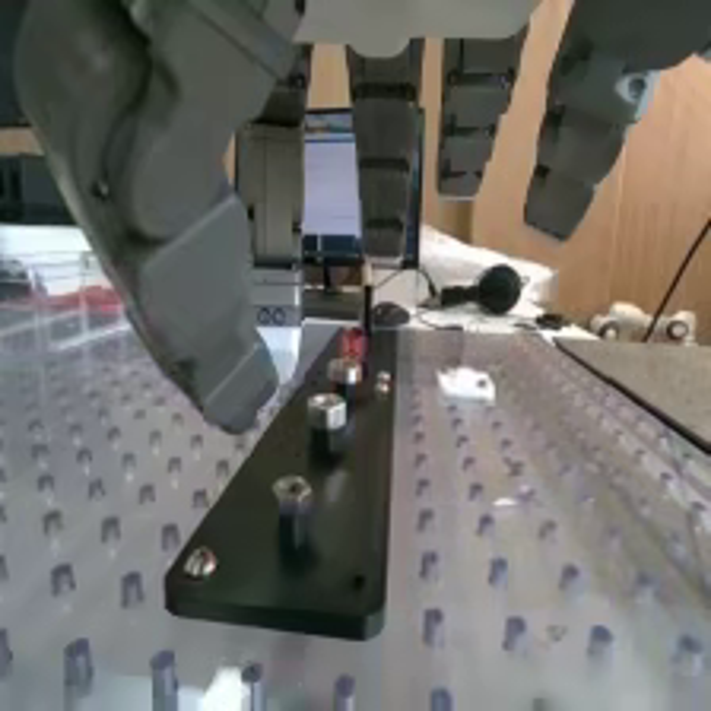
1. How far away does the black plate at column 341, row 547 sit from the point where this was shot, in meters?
0.151 metres.
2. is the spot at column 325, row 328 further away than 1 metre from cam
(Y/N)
N.
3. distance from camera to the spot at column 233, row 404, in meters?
0.102 metres.
